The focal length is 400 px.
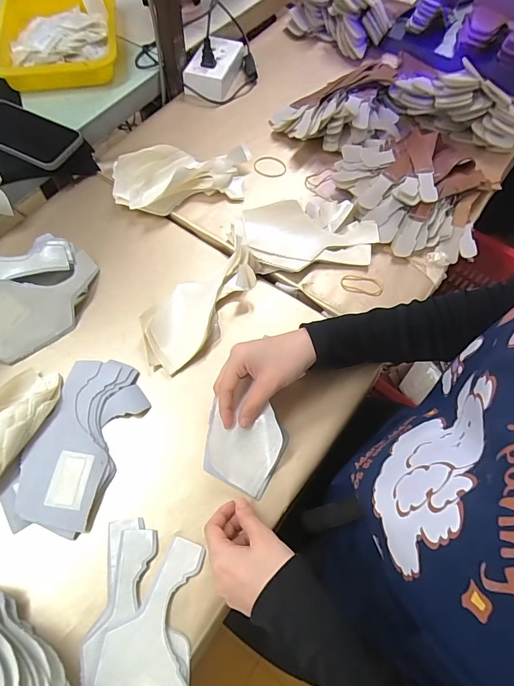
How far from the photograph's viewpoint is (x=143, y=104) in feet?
2.262

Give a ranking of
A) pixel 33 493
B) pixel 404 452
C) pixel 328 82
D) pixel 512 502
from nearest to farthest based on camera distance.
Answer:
pixel 512 502 < pixel 404 452 < pixel 33 493 < pixel 328 82

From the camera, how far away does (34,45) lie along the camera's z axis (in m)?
0.657

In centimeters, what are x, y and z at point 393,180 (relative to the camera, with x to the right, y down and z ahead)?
(18.7, -22.3, 56.8)

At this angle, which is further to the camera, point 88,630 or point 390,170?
point 390,170

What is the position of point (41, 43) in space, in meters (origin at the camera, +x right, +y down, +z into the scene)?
(-0.362, -0.498, 0.664)

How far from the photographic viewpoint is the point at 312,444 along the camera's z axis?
44.3 centimetres

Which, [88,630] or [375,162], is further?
[375,162]

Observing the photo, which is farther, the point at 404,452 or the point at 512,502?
the point at 404,452

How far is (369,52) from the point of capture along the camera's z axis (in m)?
0.756

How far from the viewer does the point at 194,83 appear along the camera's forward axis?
2.221ft

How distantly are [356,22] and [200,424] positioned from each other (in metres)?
0.759

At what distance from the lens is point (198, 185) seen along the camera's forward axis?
58.1 centimetres

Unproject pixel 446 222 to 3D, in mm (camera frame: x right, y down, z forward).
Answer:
(260, -165, 568)

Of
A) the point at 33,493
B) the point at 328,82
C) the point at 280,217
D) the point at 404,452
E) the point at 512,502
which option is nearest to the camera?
the point at 512,502

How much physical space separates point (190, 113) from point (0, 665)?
2.484ft

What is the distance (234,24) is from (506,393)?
32.75 inches

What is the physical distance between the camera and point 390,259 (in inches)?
21.83

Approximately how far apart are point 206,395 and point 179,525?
0.143m

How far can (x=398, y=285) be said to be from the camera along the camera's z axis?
1.759ft

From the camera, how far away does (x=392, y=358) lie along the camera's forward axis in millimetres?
455

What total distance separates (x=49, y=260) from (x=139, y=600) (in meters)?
0.383

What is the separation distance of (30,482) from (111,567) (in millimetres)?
120
